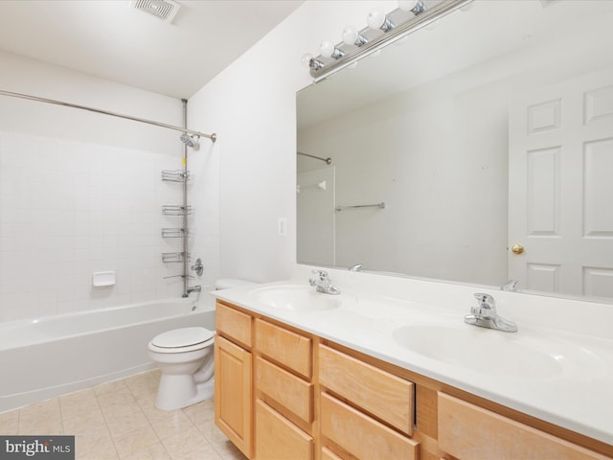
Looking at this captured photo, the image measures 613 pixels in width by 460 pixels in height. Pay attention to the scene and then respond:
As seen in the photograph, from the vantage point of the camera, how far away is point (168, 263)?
9.92 ft

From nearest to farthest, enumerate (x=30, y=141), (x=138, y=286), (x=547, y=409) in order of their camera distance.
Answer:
(x=547, y=409) → (x=30, y=141) → (x=138, y=286)

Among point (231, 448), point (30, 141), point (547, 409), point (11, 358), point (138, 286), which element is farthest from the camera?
point (138, 286)

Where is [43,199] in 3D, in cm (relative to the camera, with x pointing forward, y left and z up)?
(242, 213, 24)

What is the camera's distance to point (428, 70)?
51.9 inches

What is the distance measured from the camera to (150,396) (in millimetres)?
2045

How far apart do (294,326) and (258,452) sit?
2.14 feet

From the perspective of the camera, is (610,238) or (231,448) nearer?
(610,238)

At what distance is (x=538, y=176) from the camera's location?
1007mm

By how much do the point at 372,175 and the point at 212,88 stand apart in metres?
1.98

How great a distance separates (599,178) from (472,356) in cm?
65

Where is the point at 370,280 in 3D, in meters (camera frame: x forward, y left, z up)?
(1.46, -0.31, -0.25)

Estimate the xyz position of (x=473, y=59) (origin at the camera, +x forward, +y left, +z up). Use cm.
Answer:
(118, -66, 67)

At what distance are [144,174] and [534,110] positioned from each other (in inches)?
119

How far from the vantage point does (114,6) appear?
1796 millimetres

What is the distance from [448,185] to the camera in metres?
1.26

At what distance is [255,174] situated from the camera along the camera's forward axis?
2258mm

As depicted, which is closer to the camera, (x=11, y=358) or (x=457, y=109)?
(x=457, y=109)

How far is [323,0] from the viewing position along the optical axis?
168 centimetres

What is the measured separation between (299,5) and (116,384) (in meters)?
2.89

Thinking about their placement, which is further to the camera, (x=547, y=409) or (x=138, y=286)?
(x=138, y=286)

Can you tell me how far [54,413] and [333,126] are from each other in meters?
2.45

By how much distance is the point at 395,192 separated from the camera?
4.79 ft
